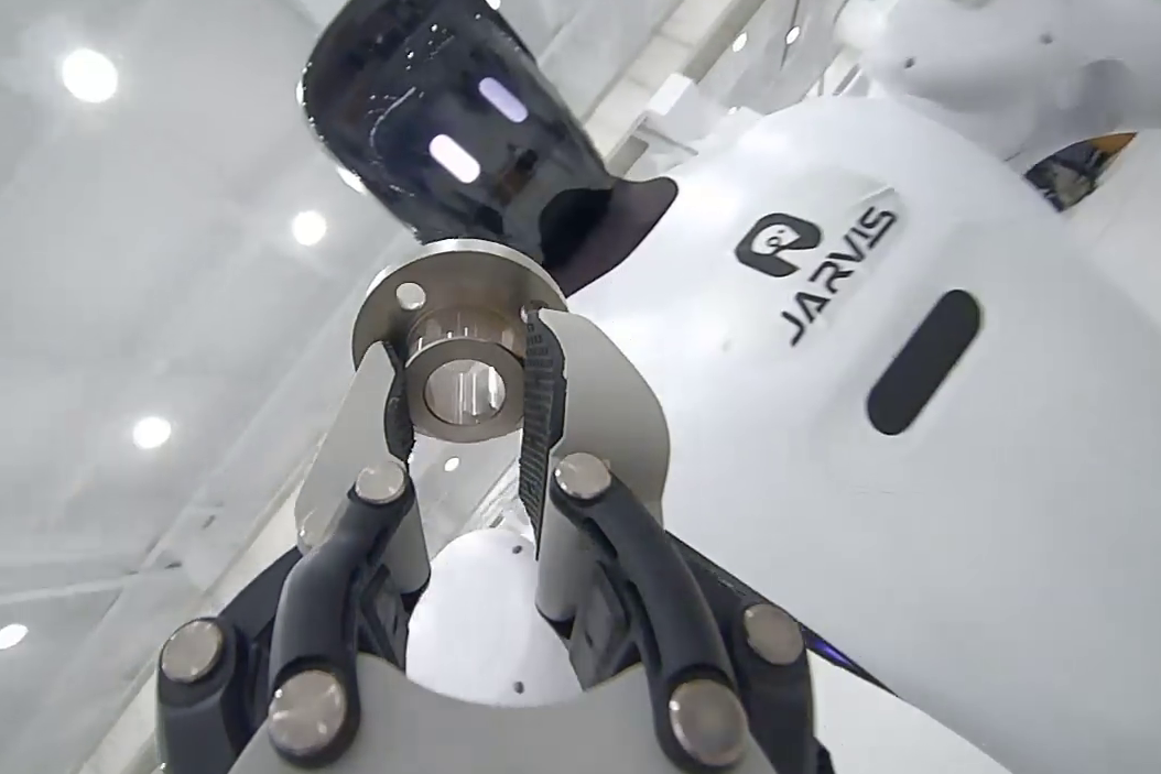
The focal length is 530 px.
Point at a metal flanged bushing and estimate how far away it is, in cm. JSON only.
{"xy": [446, 313], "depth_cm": 13.0}
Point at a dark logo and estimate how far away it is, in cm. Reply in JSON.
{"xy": [779, 236], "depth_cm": 23.0}
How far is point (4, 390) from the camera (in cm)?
324.0
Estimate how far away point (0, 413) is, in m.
3.282
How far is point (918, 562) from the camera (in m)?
0.213
